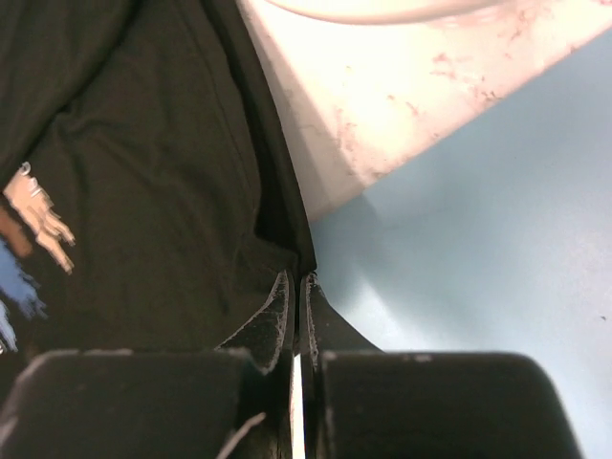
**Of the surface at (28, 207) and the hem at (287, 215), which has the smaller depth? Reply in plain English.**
Of the surface at (28, 207) and the hem at (287, 215), the one in front from the camera's view is the hem at (287, 215).

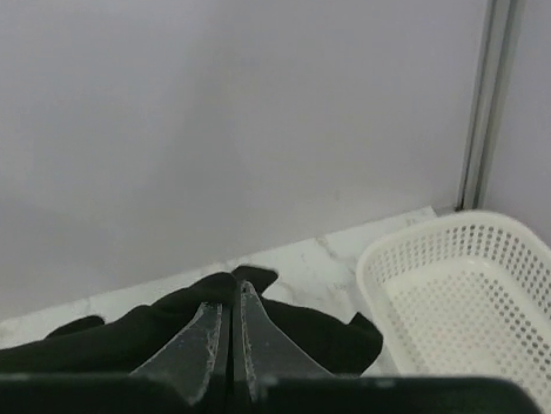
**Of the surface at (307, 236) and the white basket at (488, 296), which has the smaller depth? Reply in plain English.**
Of the surface at (307, 236) and the white basket at (488, 296), the one in front from the camera's view is the white basket at (488, 296).

